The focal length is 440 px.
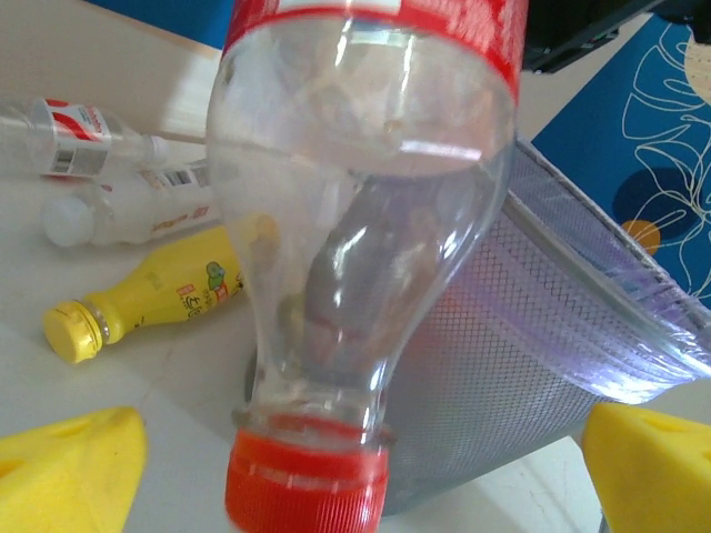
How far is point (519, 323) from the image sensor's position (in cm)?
21.5

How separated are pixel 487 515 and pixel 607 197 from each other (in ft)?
1.647

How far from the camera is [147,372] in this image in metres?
0.336

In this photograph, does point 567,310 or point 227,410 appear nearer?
point 567,310

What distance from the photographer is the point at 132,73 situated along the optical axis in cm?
50.2

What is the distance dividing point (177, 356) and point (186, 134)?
0.373 metres

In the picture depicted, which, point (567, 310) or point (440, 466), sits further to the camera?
point (440, 466)

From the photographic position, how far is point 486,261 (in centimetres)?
21.2

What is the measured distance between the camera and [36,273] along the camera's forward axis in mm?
338

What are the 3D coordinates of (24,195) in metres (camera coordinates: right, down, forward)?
(-0.292, -0.062, 0.381)

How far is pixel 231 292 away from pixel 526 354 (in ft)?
0.868

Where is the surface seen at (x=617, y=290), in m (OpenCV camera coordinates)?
(0.117, 0.011, 0.195)

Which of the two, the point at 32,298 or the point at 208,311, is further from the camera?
the point at 208,311

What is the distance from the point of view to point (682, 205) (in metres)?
0.622

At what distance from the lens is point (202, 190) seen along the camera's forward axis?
44.0 cm

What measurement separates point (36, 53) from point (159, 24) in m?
0.125

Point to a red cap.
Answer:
(308, 485)

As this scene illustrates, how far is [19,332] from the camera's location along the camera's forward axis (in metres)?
0.301
